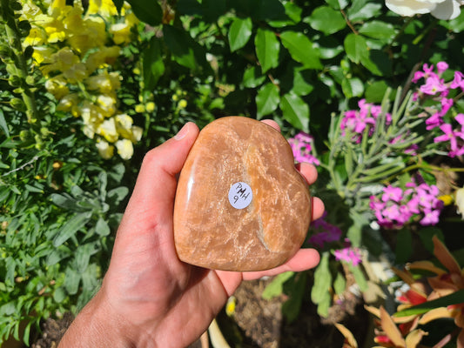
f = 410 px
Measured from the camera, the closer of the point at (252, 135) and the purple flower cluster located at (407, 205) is the point at (252, 135).
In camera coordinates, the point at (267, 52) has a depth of 32 cm.
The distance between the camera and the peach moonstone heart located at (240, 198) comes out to 29 cm.
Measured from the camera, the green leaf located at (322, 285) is 43 cm away.
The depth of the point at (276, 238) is 30 cm.
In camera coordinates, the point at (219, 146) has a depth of 28 cm.
